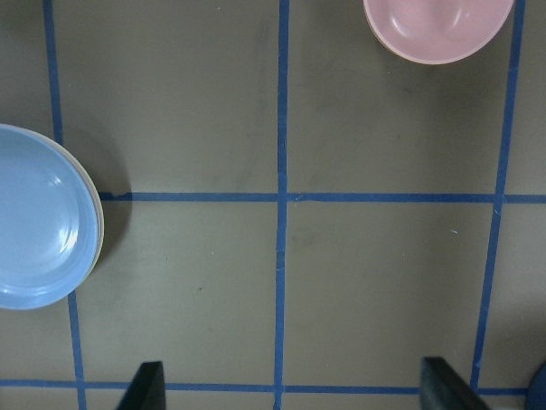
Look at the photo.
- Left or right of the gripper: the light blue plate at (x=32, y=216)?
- Should be left.
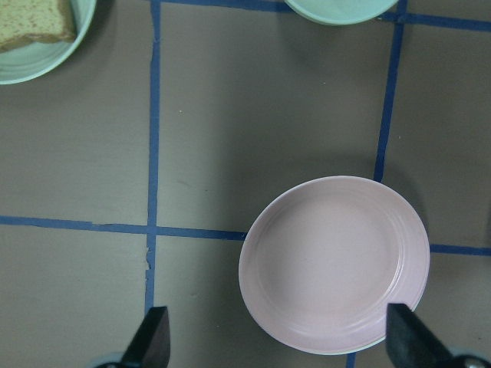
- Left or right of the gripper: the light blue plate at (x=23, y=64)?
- Should be left.
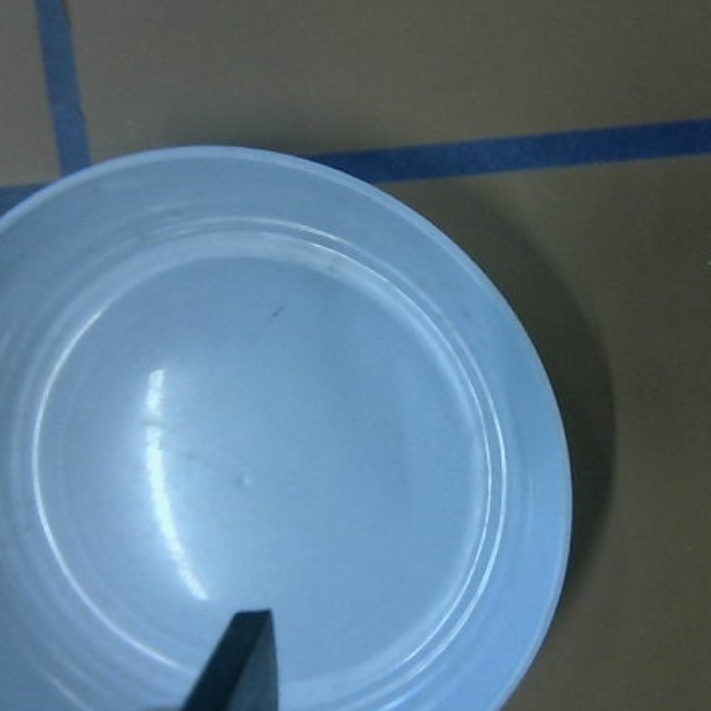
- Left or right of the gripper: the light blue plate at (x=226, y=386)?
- Should be left.
